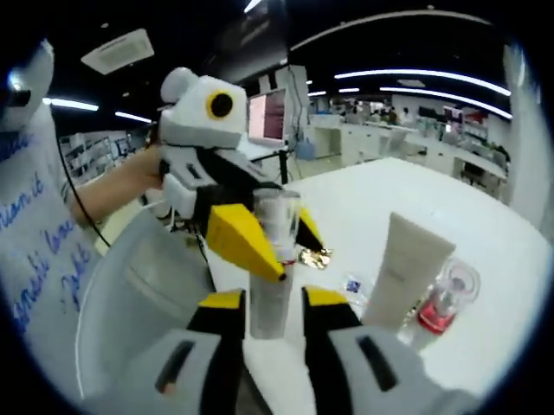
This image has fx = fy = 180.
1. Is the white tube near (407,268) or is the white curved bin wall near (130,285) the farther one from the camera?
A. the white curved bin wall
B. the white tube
A
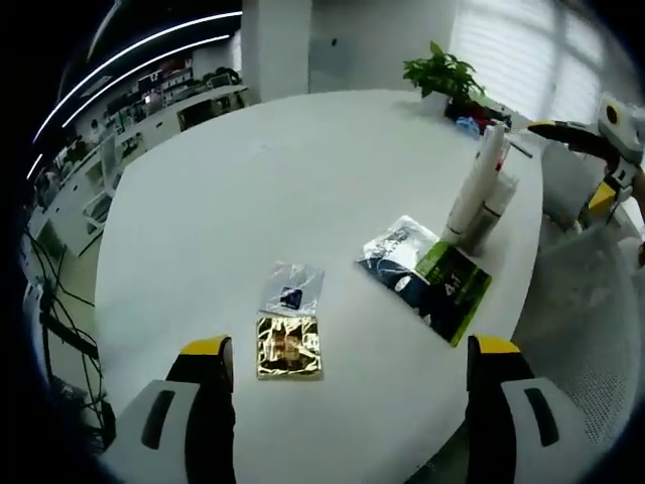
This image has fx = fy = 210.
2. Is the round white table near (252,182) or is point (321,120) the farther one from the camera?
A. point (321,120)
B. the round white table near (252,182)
A
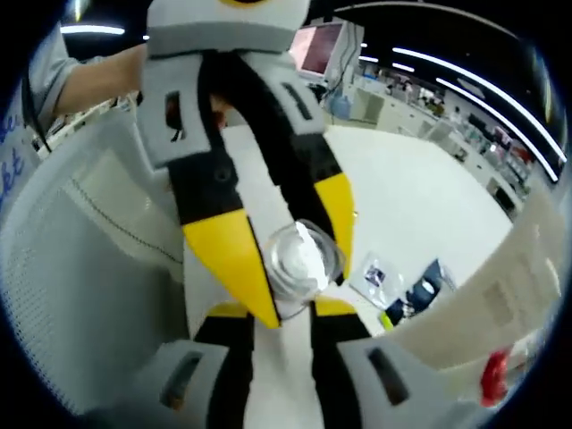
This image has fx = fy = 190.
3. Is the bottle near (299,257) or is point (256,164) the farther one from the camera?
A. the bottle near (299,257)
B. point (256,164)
B
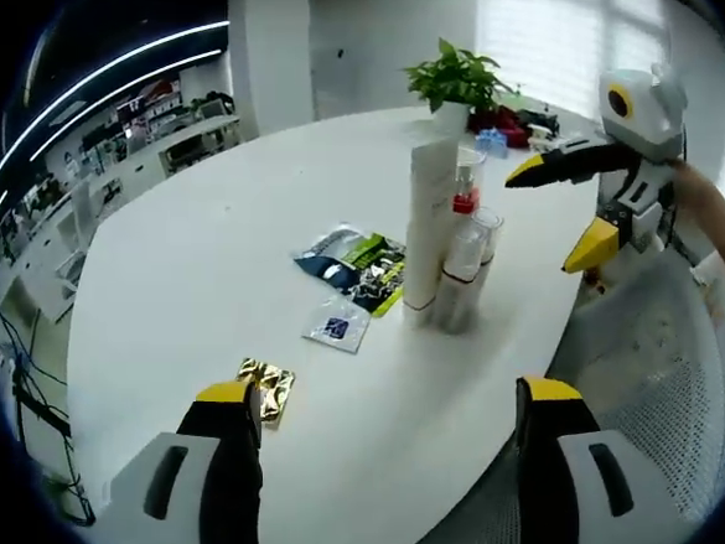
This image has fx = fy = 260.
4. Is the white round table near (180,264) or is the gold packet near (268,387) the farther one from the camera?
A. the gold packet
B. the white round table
B
